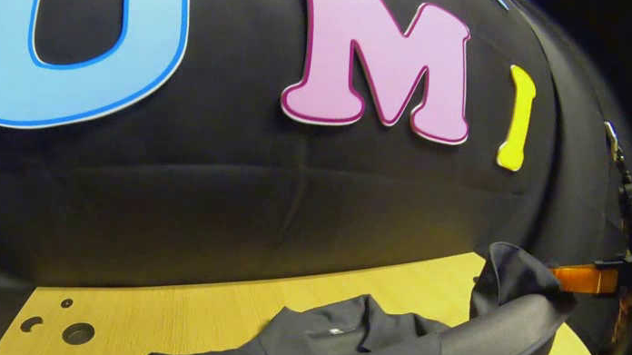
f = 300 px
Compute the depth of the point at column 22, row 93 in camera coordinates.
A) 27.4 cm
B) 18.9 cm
B)
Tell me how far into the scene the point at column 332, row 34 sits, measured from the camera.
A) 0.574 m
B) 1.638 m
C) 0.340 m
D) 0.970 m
C)
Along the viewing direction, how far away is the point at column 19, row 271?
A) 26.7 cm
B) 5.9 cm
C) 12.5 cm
A)
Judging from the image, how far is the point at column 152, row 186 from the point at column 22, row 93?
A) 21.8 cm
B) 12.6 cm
A)
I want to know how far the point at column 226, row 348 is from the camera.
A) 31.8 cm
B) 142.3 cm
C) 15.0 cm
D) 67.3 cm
A)
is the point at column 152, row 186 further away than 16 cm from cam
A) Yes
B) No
A)
